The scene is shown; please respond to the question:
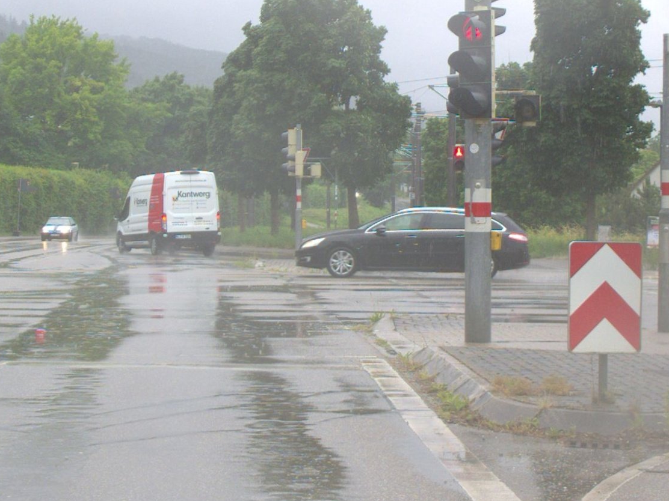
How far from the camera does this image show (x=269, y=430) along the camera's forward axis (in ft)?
45.4

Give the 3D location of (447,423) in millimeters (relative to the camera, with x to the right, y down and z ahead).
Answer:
(763, 1168, 14032)

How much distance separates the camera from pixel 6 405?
1453cm

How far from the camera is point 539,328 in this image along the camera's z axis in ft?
46.2

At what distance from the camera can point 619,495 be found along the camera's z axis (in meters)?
10.8

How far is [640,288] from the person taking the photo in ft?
46.1

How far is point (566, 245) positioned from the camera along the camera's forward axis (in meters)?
14.0

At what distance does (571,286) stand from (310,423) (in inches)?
78.9

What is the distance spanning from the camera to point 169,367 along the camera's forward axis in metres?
18.0

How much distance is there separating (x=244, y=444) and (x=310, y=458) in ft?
3.44

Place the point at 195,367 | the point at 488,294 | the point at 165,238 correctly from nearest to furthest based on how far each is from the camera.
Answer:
1. the point at 488,294
2. the point at 195,367
3. the point at 165,238

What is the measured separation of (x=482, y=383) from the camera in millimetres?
14203

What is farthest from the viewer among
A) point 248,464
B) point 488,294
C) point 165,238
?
point 165,238

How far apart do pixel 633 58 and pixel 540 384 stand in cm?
4570

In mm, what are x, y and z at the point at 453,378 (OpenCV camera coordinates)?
(956, 1023, 16630)

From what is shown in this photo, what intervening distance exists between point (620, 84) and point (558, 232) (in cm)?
4560

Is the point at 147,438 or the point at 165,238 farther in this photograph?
the point at 165,238

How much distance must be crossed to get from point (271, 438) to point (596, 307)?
242 cm

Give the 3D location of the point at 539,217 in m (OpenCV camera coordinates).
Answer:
(1.40, -0.22, 14.13)

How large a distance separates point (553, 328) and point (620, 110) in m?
46.0

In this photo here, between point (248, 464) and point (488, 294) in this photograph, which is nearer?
point (248, 464)

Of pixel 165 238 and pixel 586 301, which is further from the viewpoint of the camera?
pixel 165 238

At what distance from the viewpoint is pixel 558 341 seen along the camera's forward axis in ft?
46.2
